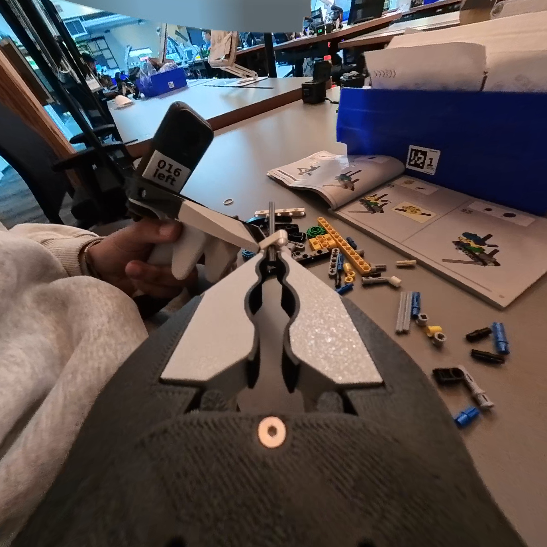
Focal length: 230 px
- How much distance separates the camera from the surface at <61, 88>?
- It's 62.4 centimetres away.
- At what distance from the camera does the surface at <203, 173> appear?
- 48.6 centimetres.
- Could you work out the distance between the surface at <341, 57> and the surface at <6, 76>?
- 252.9 centimetres
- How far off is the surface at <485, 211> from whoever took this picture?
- Roughly 24.5 centimetres.
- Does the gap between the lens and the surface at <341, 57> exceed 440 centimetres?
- no
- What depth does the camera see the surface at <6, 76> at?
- About 115.3 centimetres.
